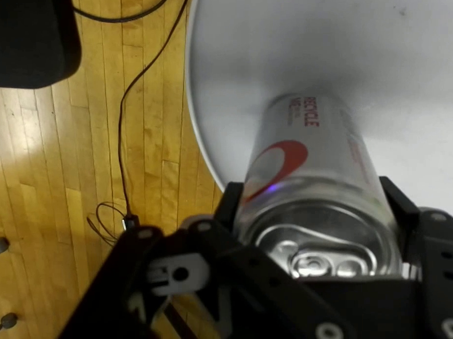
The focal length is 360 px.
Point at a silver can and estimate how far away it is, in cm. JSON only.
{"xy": [315, 182], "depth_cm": 12.7}
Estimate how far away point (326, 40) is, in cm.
18.1
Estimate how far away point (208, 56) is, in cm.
19.0
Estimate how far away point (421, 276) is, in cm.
9.3
